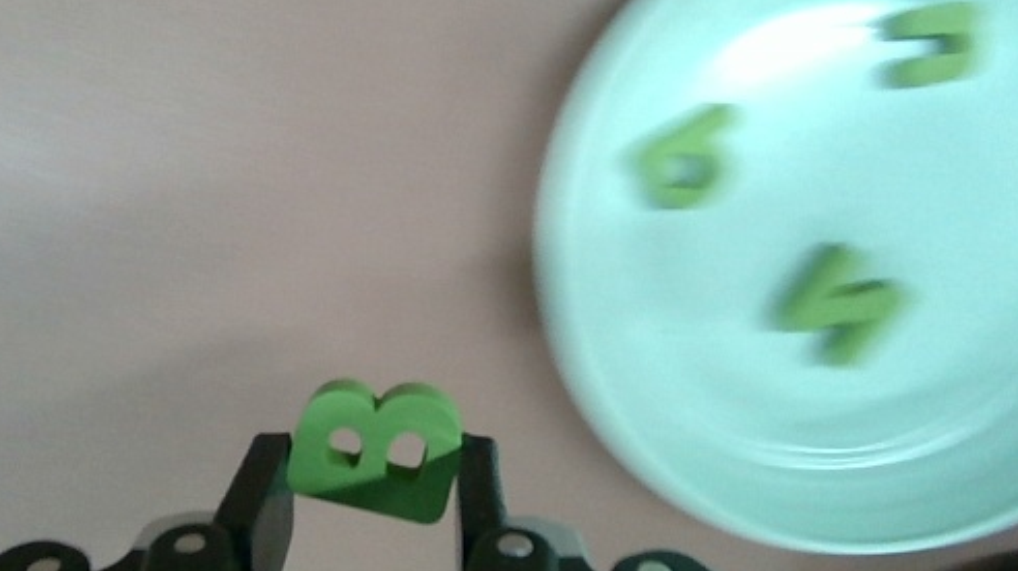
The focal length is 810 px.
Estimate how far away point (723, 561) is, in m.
0.27
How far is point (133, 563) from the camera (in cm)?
12.0
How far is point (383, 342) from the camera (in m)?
0.26
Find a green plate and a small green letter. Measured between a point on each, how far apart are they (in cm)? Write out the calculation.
Green plate: pixel (810, 214), depth ≈ 24.9 cm
Small green letter: pixel (363, 481), depth ≈ 15.2 cm
Offset across the image ≈ 14.1 cm
Depth offset = 24.9 - 15.2 = 9.7 cm
Total distance = sqrt(offset across the image^2 + depth offset^2) = sqrt(14.1^2 + 9.7^2) = 17.1 cm
